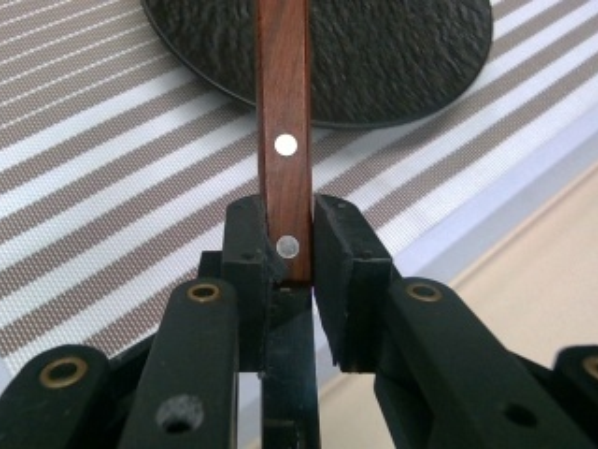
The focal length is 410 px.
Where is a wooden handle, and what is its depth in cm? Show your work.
Pixel: (283, 216)
Endpoints: (261, 142), (308, 141)
Apparent size = sqrt((308 - 261)**2 + (142 - 141)**2) = 47 px
Actual size ~ 1.1 cm
Depth = focal length * actual size / apparent size = 410 * 1.1 / 47 = 9.6 cm
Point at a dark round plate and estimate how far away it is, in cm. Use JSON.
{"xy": [398, 49], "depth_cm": 23.5}
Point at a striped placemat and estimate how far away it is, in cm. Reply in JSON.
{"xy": [73, 150], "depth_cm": 19.9}
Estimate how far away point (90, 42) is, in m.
0.23
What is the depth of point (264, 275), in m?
0.08
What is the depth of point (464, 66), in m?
0.22
